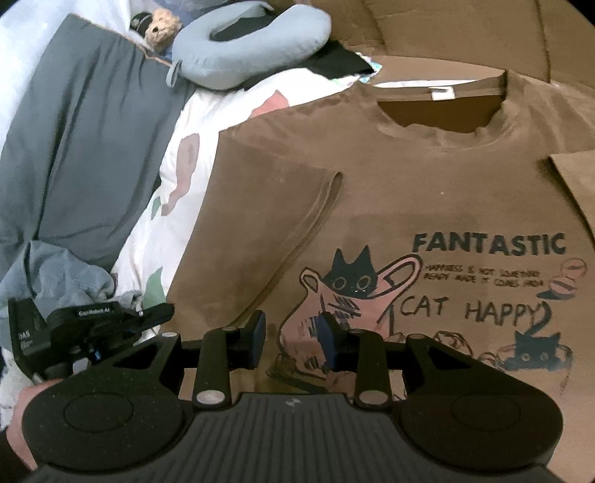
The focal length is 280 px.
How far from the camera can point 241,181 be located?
30.0 cm

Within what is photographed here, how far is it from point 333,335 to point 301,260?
13.4cm

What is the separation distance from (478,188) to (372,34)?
1.331ft

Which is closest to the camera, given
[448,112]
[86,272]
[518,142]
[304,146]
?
[518,142]

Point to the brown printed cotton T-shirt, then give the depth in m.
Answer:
(409, 193), 0.204 m

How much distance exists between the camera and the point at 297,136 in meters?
0.297

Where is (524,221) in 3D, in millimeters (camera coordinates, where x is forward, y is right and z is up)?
(145, 161, 22)

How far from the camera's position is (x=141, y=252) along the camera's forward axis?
39.6 cm

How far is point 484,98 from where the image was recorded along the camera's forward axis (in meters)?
0.206

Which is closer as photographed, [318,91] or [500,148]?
[500,148]

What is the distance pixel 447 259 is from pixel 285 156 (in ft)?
0.671

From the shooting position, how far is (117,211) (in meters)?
0.430

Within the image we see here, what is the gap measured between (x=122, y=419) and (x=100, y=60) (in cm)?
60.9

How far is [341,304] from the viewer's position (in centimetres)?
19.3

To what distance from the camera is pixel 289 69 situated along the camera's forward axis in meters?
0.359

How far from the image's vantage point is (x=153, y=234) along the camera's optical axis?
1.288ft

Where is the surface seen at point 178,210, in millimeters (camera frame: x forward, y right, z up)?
(373, -175, 63)

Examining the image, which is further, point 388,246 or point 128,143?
point 128,143
